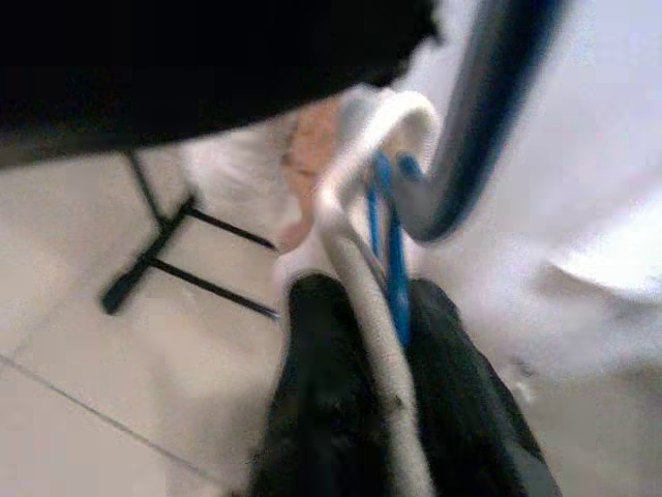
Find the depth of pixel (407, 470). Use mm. approximately 57 mm
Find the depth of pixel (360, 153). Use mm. approximately 96 mm
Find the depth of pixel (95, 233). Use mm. approximately 843 mm
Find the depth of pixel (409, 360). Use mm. approximately 67 mm
